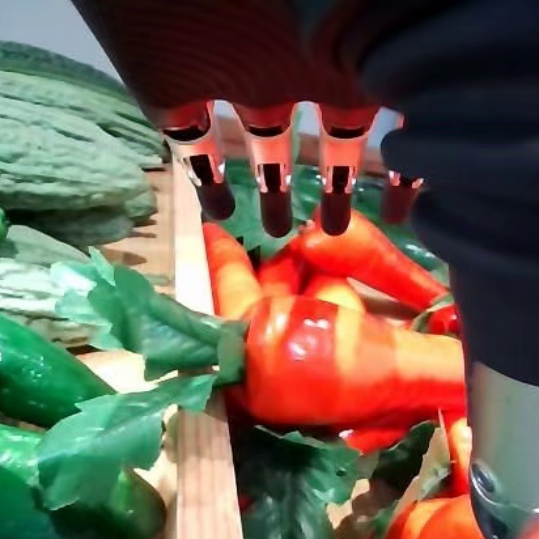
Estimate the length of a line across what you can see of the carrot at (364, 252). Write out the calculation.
Actual size ≈ 9.0 cm
Edges: (304, 228), (438, 281)
Size in pixels = sqrt((438 - 304)^2 + (281 - 228)^2) = 144 px
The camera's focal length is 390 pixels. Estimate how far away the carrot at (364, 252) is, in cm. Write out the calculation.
Distance = focal length * actual size / size in pixels = 390 * 9.0 / 144 = 24.4 cm
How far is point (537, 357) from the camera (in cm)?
6.2
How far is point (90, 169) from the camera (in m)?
0.203
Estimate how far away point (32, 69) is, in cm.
34.0
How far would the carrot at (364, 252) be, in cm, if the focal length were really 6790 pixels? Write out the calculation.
Distance = focal length * actual size / size in pixels = 6790 * 9.0 / 144 = 424.4 cm
